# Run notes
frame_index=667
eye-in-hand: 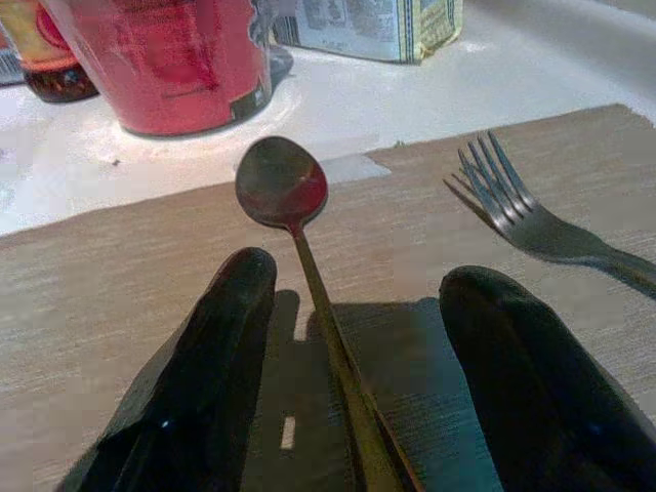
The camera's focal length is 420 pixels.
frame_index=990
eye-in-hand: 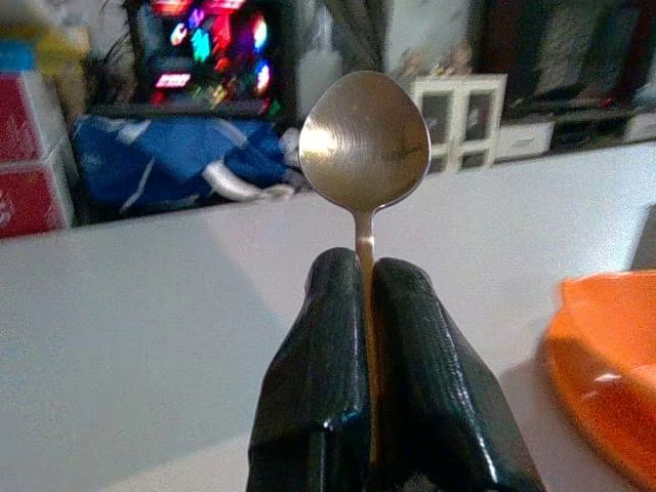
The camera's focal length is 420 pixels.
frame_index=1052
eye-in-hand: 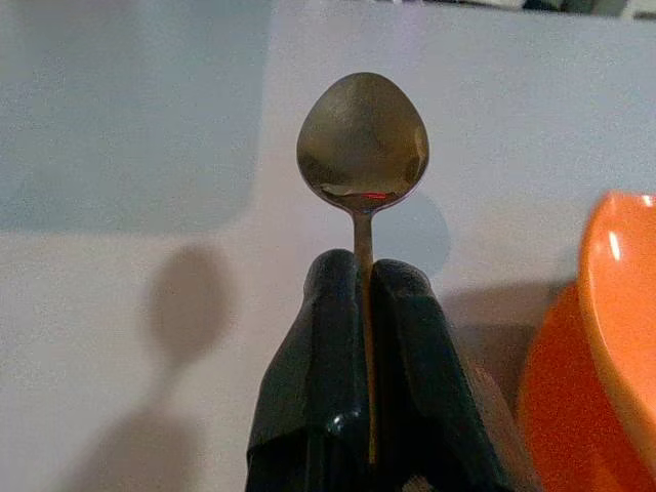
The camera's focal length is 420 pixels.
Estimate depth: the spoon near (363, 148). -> 132 mm
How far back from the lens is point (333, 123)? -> 137 mm
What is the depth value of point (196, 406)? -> 149 mm
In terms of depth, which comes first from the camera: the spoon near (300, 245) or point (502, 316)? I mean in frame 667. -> point (502, 316)
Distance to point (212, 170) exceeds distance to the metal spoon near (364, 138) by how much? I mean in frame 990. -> 582 mm
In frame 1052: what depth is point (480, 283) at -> 200 mm
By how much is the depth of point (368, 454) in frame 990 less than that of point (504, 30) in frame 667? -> 260 mm
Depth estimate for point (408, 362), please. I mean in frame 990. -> 64 mm
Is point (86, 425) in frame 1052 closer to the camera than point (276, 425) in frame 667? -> nope
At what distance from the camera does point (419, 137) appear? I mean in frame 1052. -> 133 mm
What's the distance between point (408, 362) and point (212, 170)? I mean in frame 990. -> 704 mm
